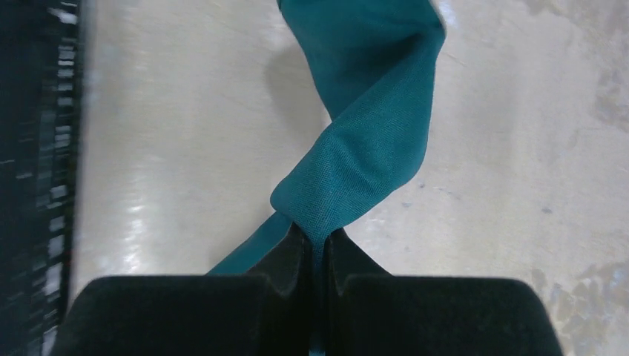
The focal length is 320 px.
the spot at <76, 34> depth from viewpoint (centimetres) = 20.3
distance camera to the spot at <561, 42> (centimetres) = 27.5
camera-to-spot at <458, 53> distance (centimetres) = 25.7
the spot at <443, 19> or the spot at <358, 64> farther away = spot at <443, 19>
